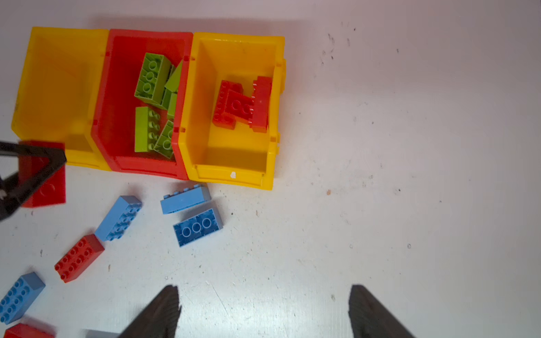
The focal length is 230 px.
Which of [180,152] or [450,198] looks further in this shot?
[450,198]

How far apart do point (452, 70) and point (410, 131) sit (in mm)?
105

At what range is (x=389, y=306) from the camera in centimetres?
32.3

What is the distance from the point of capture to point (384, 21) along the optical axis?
363 millimetres

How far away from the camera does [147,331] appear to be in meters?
0.067

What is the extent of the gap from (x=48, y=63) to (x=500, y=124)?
0.659 m

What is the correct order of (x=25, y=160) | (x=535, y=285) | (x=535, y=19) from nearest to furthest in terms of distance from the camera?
(x=25, y=160), (x=535, y=285), (x=535, y=19)

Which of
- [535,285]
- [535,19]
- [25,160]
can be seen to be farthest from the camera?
[535,19]

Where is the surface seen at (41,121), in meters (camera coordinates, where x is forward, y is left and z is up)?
(0.330, 0.342, 0.067)

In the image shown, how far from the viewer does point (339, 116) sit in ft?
1.158

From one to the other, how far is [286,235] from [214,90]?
234 millimetres

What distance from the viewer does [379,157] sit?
0.343m

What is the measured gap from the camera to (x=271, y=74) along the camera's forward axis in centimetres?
35.4

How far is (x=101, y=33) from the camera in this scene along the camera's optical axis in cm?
30.4

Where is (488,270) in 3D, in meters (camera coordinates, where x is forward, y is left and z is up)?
(0.320, -0.289, -0.125)

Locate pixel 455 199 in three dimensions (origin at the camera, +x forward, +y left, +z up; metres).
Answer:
(0.331, -0.255, -0.039)

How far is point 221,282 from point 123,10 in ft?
1.526

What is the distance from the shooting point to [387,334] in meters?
0.071

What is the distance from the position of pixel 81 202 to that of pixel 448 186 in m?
0.559

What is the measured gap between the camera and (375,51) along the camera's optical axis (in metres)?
0.359

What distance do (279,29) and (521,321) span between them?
504 mm

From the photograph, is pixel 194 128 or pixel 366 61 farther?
pixel 366 61

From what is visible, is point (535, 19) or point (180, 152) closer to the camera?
point (180, 152)
